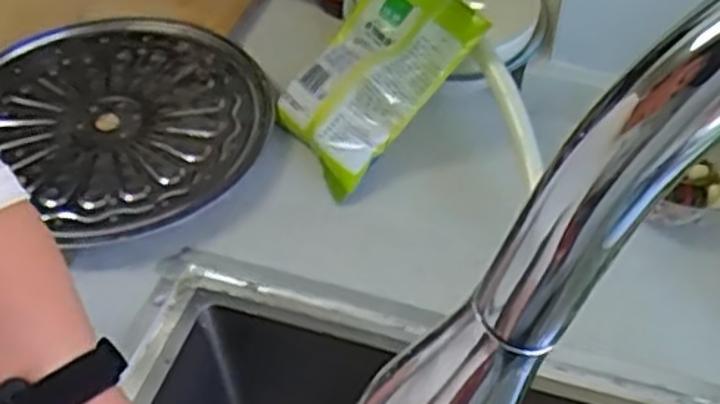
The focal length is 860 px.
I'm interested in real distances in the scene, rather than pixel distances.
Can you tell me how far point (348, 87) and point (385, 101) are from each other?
3.3 centimetres

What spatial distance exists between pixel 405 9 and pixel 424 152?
121 mm

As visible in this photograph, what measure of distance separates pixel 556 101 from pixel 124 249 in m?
0.360

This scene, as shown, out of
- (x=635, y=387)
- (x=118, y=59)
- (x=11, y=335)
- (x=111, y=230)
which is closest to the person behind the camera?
(x=11, y=335)

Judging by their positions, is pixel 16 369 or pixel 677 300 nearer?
pixel 16 369

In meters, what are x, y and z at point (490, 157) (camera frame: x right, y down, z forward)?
(0.108, -0.037, 0.703)

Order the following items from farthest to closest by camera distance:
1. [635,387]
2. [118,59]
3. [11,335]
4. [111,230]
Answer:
[118,59] → [111,230] → [635,387] → [11,335]

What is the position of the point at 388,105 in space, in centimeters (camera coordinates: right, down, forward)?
(2.2, -7.3, 65.0)

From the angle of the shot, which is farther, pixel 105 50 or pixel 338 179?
pixel 105 50

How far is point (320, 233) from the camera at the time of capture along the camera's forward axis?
2.133 feet

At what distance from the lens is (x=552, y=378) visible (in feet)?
1.891

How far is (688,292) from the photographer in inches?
24.11

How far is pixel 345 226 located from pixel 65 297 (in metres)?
0.258

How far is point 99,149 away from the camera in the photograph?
26.61 inches

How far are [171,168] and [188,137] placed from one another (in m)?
0.035

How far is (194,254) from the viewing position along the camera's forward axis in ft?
2.104

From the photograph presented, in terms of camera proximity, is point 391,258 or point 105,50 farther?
point 105,50

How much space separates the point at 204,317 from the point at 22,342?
218 mm

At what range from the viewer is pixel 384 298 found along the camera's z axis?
0.620 meters

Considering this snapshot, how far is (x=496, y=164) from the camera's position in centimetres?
69.7

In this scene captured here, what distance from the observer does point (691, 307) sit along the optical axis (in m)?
0.606

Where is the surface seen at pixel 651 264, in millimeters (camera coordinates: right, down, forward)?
(217, 47, 625)

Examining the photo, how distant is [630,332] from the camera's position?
595 mm
